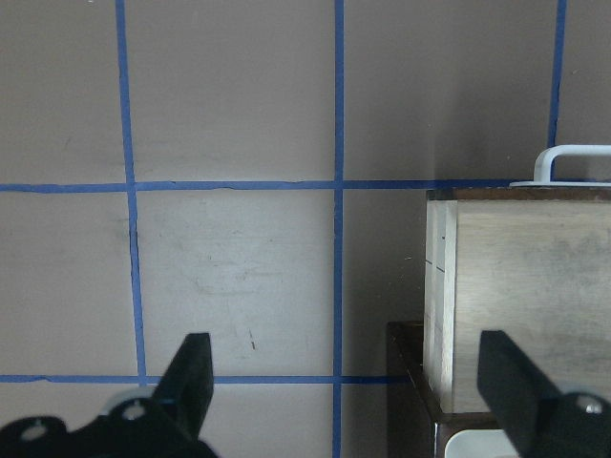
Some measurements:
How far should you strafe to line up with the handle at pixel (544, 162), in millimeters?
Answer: Should be 168 mm to the right.
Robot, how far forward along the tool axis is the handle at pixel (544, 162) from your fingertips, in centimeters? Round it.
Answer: 21 cm.
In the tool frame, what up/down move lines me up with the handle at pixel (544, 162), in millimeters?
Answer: It's 48 mm up in the gripper's frame.
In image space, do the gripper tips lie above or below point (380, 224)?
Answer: In the photo, the gripper tips are below point (380, 224).
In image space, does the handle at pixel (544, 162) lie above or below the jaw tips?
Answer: In the image, the handle at pixel (544, 162) is above the jaw tips.
